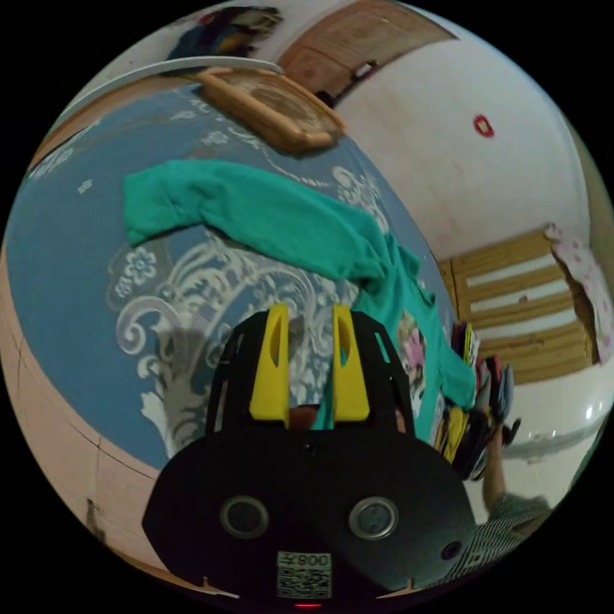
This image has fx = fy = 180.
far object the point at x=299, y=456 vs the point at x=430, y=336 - The point at x=430, y=336.
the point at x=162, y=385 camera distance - 166 mm.
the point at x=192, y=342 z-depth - 200 mm.
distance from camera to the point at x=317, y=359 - 318 mm.
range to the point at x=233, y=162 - 264 mm.
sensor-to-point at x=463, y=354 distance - 864 mm.
